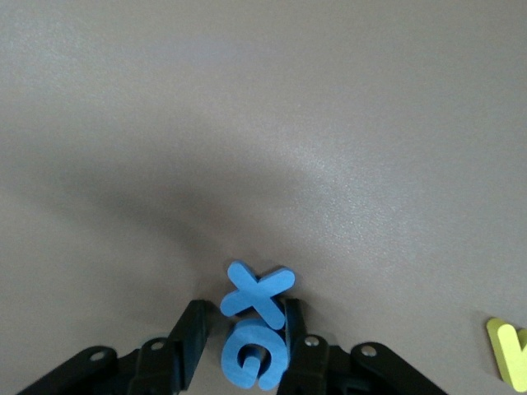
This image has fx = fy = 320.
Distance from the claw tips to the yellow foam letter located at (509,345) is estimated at 127 millimetres.
